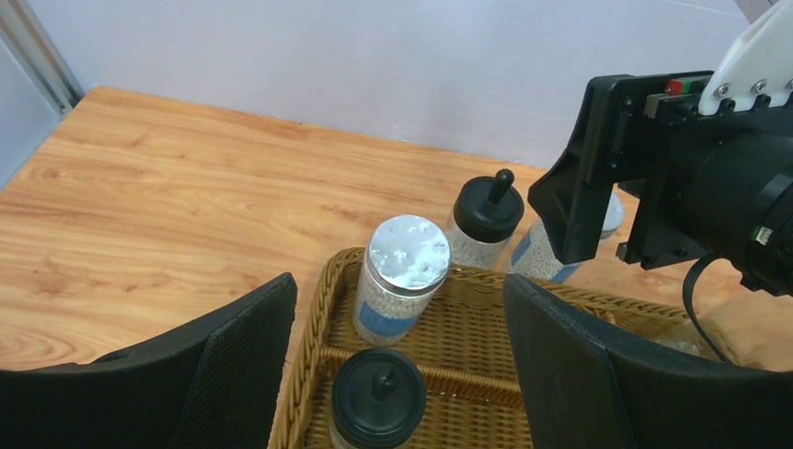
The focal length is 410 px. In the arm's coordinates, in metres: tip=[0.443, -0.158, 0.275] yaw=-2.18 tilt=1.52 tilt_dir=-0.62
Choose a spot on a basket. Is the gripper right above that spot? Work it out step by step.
Basket: pixel (309, 355)
Going straight down, the gripper lands at: (373, 380)
Error right in the image: about -0.048 m
Error up in the image: about 0.036 m
Image right, in the arm's axes = (cos(yaw), sin(yaw)) = (cos(-2.18), sin(-2.18)) = (-0.572, -0.820)
Image up, in the arm's axes = (-sin(yaw), cos(yaw)) = (0.820, -0.572)
Move = error right * image right + error up * image up = -0.048 * (-0.572, -0.820) + 0.036 * (0.820, -0.572) = (0.057, 0.019) m
Target = tip + move = (0.443, -0.158) + (0.057, 0.019) = (0.500, -0.139) m
Length of the move = sqrt(0.057^2 + 0.019^2) = 0.060 m
Lined up (within 0.02 m)? 0.060 >= 0.02, so no
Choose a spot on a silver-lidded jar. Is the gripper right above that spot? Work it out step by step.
Silver-lidded jar: pixel (407, 253)
Going straight down, the gripper lands at: (373, 380)
Error right in the image: about 0.015 m
Error up in the image: about 0.074 m
Image right, in the arm's axes = (cos(yaw), sin(yaw)) = (cos(-2.18), sin(-2.18)) = (-0.572, -0.820)
Image up, in the arm's axes = (-sin(yaw), cos(yaw)) = (0.820, -0.572)
Move = error right * image right + error up * image up = 0.015 * (-0.572, -0.820) + 0.074 * (0.820, -0.572) = (0.052, -0.055) m
Target = tip + move = (0.443, -0.158) + (0.052, -0.055) = (0.495, -0.213) m
Length of the move = sqrt(0.052^2 + (-0.055)^2) = 0.076 m
Lined up (within 0.02 m)? 0.076 >= 0.02, so no
